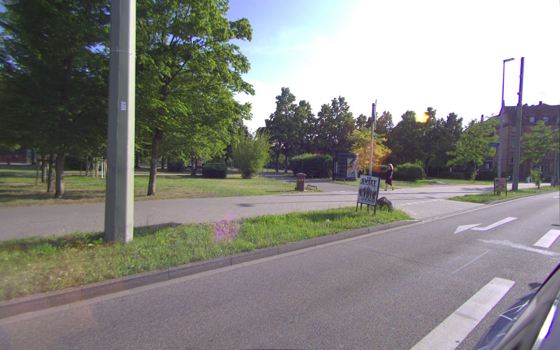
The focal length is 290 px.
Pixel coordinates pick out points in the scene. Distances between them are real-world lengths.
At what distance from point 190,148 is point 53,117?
4861 mm

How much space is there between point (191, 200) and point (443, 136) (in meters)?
57.0

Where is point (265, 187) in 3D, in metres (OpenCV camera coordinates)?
(-0.63, 0.86, 16.65)

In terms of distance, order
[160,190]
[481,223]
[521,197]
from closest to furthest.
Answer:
[481,223]
[160,190]
[521,197]

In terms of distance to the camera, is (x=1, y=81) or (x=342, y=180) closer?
(x=1, y=81)

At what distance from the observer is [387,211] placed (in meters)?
9.44

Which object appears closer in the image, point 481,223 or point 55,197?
point 481,223

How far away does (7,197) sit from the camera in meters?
8.99

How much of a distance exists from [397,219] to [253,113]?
8345mm

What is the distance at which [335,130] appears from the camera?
165 feet

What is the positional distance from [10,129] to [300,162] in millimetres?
29211

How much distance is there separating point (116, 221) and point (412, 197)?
13.5m

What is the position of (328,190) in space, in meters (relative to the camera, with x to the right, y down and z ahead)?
(2.88, 0.99, 15.96)

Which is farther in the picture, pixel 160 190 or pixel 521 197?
pixel 521 197

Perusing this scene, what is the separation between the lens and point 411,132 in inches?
2038

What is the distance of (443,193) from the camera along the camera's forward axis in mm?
17497

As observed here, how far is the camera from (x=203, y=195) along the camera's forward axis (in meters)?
11.4

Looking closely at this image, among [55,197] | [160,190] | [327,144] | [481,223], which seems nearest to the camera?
[481,223]

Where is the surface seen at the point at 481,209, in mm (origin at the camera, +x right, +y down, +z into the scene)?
(8550, 1503, 12045)

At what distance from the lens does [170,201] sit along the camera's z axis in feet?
30.6

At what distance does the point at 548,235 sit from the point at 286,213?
6443mm

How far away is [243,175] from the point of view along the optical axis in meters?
29.5

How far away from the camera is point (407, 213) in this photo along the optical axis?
9.80 m
